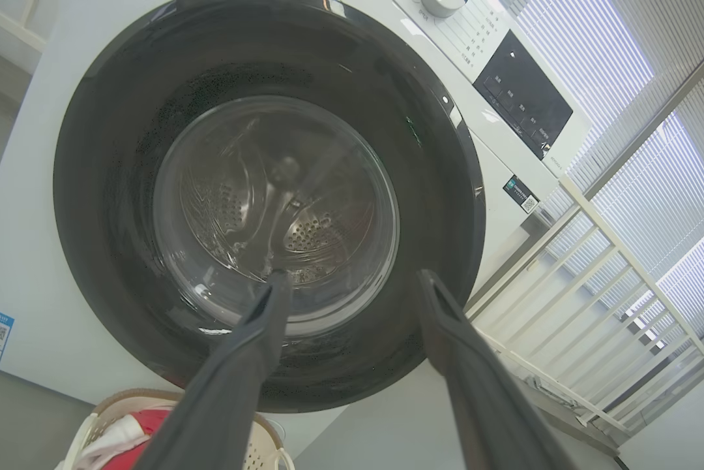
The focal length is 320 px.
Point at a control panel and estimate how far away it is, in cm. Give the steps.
Pixel: (525, 98)
Edges: (501, 116), (546, 76)
Size in pixels = sqrt((546 - 501)**2 + (116 - 76)**2) = 60 px
Physical size ~ 8.4 cm
Distance = focal length * physical size / size in pixels = 320 * 8.4 / 60 = 44.8 cm
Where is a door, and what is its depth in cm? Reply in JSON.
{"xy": [105, 196], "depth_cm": 36.3}
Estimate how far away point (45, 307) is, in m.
0.437
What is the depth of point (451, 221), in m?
0.400
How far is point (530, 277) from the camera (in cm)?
184.0
